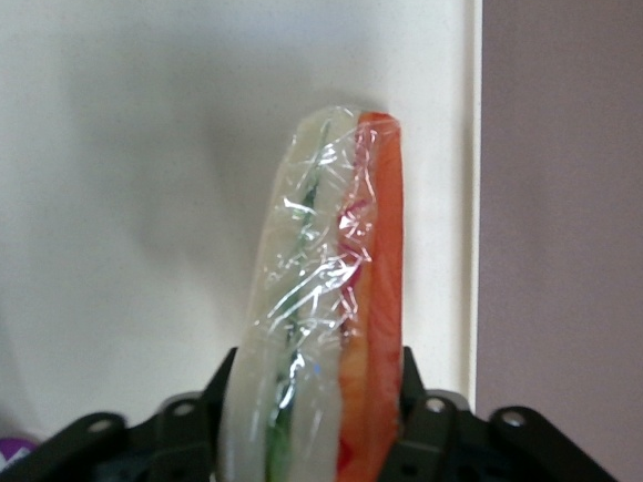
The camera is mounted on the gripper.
How far does the hand need to go straight ahead to be even with the tray at <123, 172>? Answer: 4.9 cm
I want to touch the wrapped wedge at <330, 272>. How should I move, in my own frame? Answer: 0.4 cm to the right, then 4.0 cm up, then 2.2 cm back
How far do the fingertips need to slide left or right to match up with the tray at <123, 172>? Answer: 9.5 cm to the left
Please tell me if, in the camera image, the end effector must shift up or down to be aimed at the tray at <123, 172>. Answer: Up
